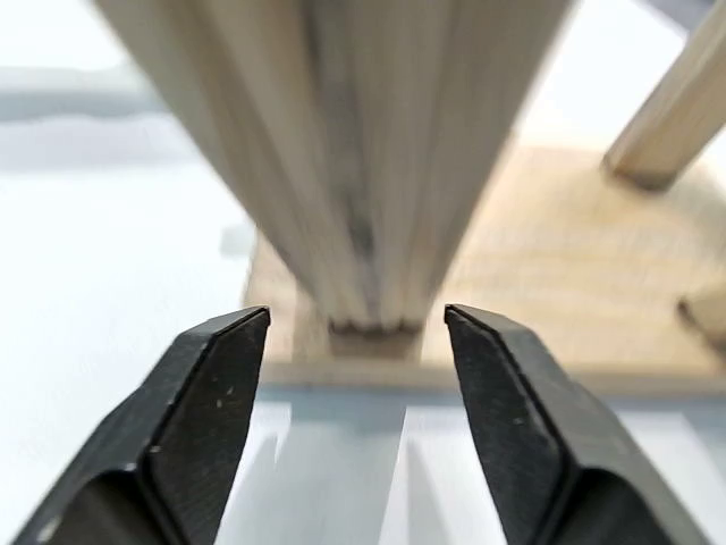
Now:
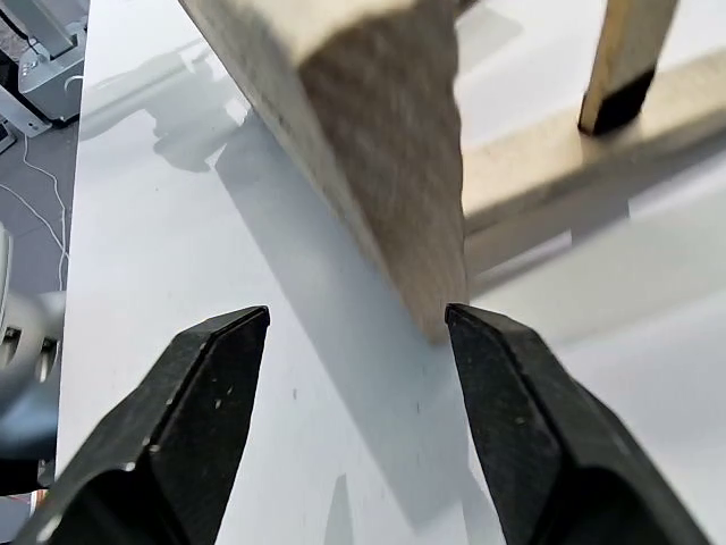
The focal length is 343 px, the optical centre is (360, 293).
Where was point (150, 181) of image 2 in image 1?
out of view
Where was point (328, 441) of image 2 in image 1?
out of view
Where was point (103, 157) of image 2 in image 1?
out of view
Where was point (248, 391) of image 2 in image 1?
on the gripper
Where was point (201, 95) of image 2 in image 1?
[67, 92]
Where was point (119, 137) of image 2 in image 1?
out of view
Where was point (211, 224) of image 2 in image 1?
out of view
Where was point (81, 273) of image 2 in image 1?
out of view
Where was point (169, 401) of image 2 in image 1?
on the gripper
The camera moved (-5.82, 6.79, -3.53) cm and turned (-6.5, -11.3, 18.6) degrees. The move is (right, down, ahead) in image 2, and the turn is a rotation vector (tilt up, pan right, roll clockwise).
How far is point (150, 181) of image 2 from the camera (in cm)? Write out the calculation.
Same point in image 1: out of view, so can't triangulate
Depth ≈ 27.4 cm
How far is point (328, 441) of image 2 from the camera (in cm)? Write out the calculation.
Same point in image 1: out of view, so can't triangulate
Depth ≈ 15.3 cm
